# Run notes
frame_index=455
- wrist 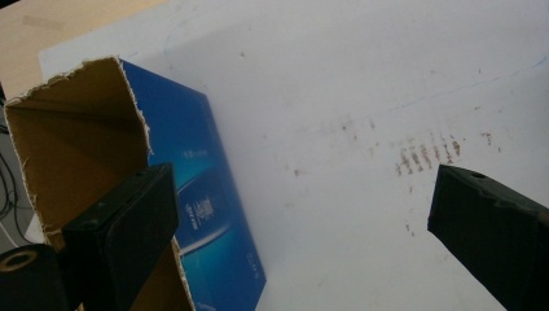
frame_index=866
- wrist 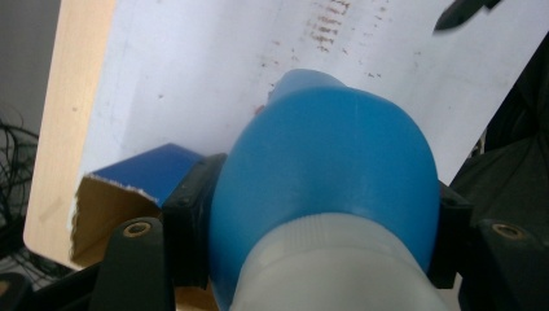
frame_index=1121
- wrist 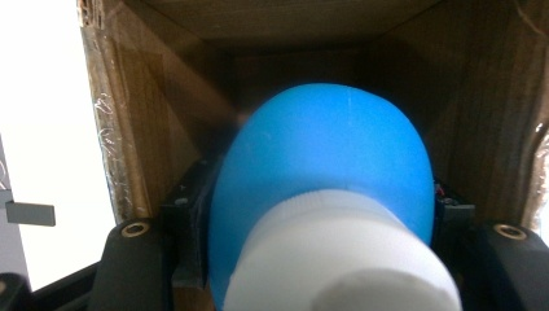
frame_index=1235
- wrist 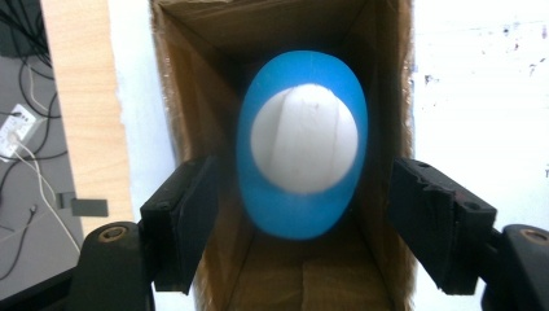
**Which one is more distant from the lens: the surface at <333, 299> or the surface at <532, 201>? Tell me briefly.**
The surface at <532, 201> is further away.

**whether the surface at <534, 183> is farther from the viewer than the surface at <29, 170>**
No.

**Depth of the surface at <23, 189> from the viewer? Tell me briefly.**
Its depth is about 108.1 centimeters.

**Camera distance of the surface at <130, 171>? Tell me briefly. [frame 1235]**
Depth: 31.6 centimeters.

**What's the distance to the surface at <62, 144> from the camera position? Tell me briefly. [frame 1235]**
Around 103.9 centimeters.

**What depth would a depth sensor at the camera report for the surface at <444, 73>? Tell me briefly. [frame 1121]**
8.3 centimeters, roughly.

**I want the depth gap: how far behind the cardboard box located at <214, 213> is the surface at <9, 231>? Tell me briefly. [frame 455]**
Roughly 96.2 centimeters.

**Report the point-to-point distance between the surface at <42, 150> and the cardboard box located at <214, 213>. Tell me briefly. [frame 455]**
It's about 14.6 centimeters.

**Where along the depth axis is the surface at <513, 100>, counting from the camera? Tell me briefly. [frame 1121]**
Somewhere near 7.2 centimeters.

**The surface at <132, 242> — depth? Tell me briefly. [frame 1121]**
6.3 centimeters, roughly.

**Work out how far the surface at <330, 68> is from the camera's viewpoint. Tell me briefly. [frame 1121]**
It's about 21.3 centimeters away.

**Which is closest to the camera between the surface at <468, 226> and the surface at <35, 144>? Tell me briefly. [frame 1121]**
Looks like the surface at <468, 226>.

